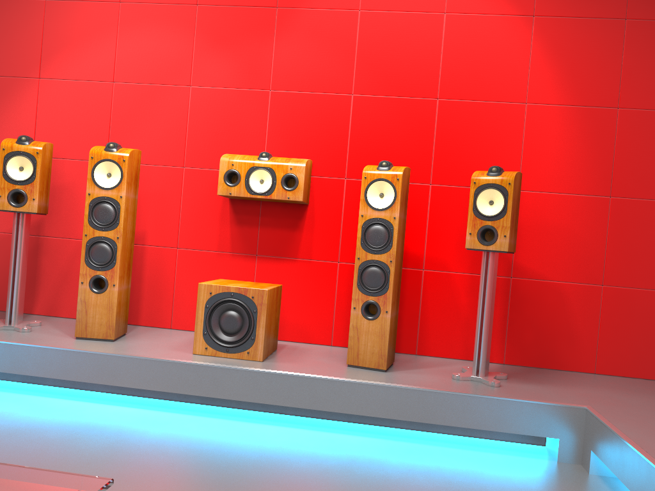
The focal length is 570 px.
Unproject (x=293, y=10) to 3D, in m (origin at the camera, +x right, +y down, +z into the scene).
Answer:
(-0.20, -1.41, 3.40)

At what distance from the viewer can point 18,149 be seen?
302cm

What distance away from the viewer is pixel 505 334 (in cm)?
325

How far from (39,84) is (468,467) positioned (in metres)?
3.34

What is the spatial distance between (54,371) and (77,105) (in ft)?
5.66

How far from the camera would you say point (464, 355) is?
3281 millimetres

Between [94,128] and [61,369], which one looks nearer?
[61,369]

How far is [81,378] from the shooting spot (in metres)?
2.73

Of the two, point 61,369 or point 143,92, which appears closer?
point 61,369

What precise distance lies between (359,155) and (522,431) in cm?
173

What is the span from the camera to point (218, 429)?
8.22ft

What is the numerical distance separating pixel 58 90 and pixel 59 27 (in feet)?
1.30

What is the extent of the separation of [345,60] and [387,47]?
0.83 feet

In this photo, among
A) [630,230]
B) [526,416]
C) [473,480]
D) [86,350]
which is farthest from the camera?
[630,230]

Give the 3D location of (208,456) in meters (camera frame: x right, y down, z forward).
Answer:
(-0.46, 0.82, 2.20)

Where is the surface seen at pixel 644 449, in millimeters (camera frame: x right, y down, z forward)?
(1089, 700, 1949)

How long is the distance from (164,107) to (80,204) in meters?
0.81

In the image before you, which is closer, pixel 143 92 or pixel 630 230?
pixel 630 230

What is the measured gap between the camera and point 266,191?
10.4 feet

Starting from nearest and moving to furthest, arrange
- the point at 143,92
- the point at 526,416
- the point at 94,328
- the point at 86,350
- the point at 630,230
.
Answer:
1. the point at 526,416
2. the point at 86,350
3. the point at 94,328
4. the point at 630,230
5. the point at 143,92

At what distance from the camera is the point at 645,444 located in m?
2.01

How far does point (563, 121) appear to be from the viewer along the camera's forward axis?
3216mm

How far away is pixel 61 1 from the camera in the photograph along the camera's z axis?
11.8 feet
